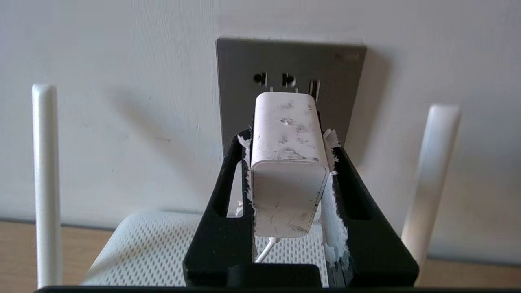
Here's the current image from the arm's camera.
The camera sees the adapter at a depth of 9.6 cm.
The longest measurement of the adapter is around 6.8 cm.
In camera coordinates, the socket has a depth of 17.2 cm.
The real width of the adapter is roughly 2.9 cm.
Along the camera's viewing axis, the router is 22.2 cm out.
